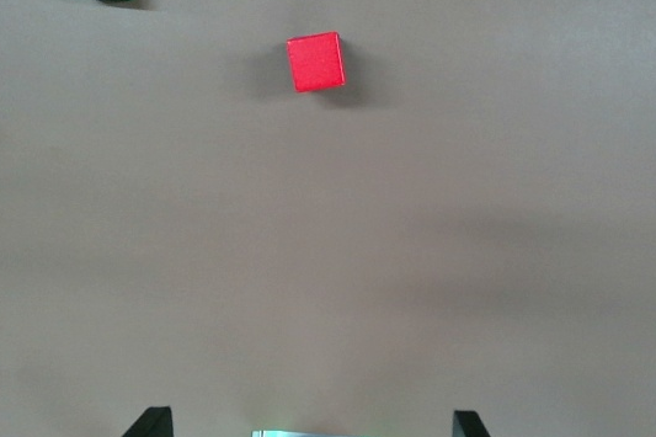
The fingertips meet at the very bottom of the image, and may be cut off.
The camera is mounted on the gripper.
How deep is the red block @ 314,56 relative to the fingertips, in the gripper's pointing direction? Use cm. 34.3 centimetres
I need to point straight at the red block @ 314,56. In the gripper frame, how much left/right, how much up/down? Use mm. left: 21 millimetres; up: 217 millimetres
